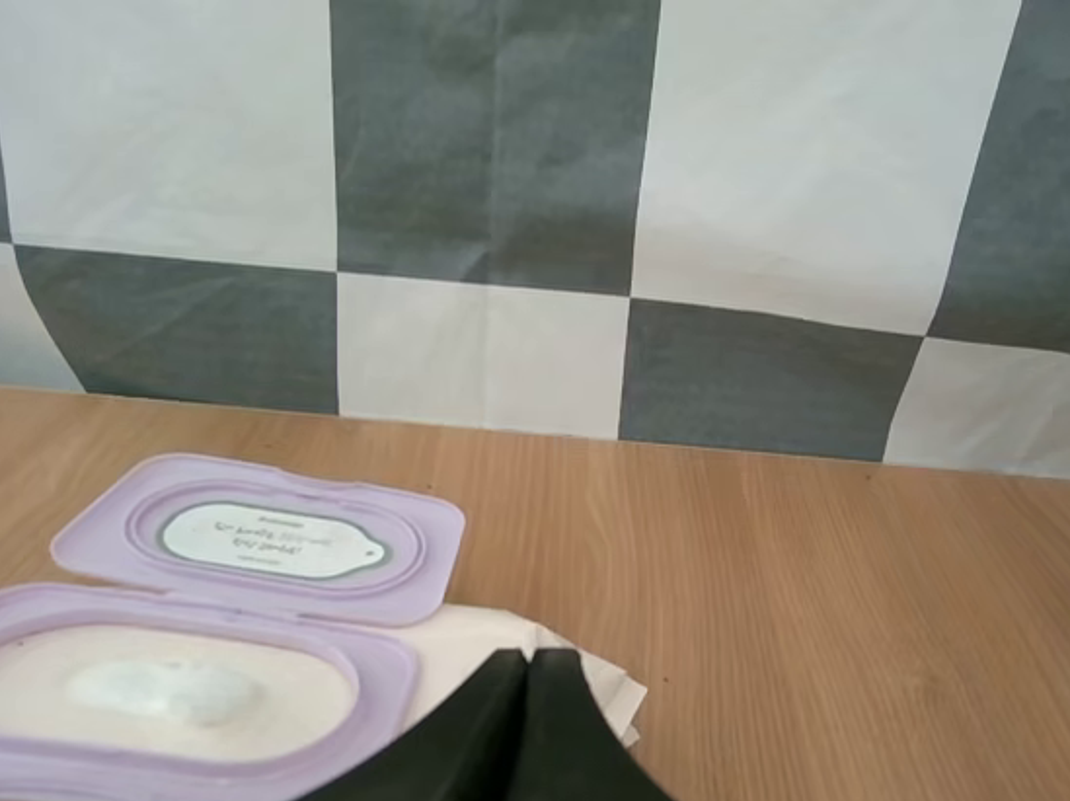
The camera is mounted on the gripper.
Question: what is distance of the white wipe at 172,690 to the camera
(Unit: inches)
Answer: 6.8in

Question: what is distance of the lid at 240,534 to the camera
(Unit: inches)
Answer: 9.3in

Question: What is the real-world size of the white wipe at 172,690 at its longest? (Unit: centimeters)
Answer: 4.2cm

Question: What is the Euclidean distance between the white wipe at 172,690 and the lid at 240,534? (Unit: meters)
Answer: 0.071m

